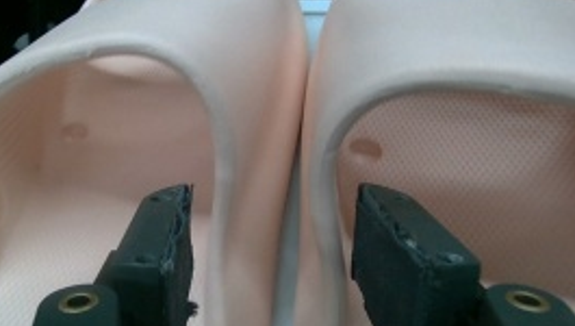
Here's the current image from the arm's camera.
Between the spot at pixel (x=7, y=48) and the spot at pixel (x=437, y=296), the one that lies farther from the camera is the spot at pixel (x=7, y=48).
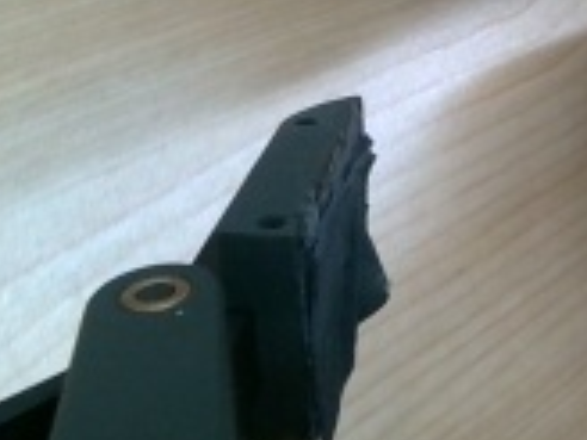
Between the spot at pixel (x=248, y=216) and the spot at pixel (x=87, y=112), the one that lies farther from the camera is the spot at pixel (x=87, y=112).
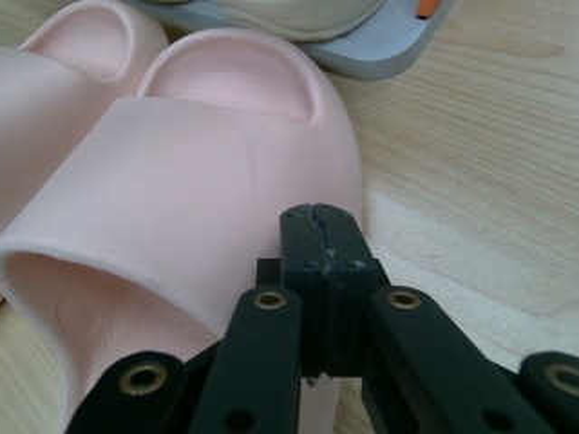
Between the spot at pixel (x=223, y=266) and the spot at pixel (x=462, y=190), the one that lies farther from the camera is the spot at pixel (x=462, y=190).
